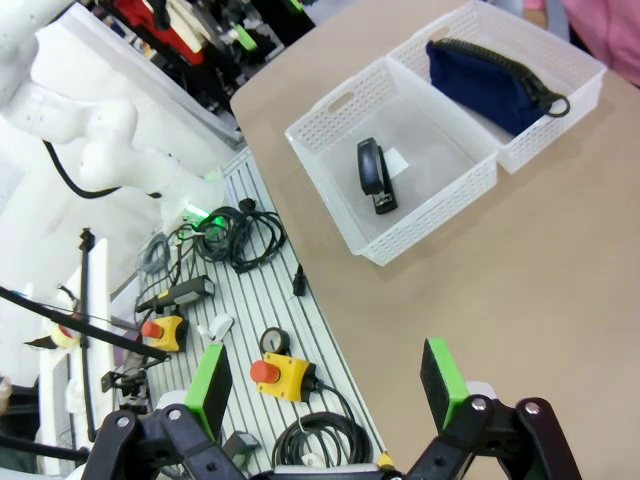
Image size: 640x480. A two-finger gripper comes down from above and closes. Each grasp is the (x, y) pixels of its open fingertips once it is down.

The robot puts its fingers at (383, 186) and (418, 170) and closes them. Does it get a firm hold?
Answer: No

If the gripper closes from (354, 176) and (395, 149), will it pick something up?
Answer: Yes

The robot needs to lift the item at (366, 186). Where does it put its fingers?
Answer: [[354, 184], [401, 179]]

